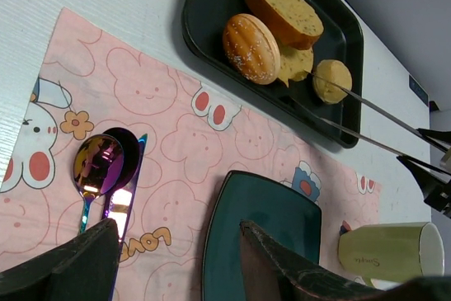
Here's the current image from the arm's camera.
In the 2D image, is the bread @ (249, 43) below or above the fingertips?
Above

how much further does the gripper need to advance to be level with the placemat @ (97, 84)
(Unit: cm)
17.2 centimeters

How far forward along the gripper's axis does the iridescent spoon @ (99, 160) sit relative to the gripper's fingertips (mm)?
94 millimeters

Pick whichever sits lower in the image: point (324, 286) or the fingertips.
Point (324, 286)

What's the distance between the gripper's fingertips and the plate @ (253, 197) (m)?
0.222 meters

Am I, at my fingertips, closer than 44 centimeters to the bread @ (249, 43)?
Yes

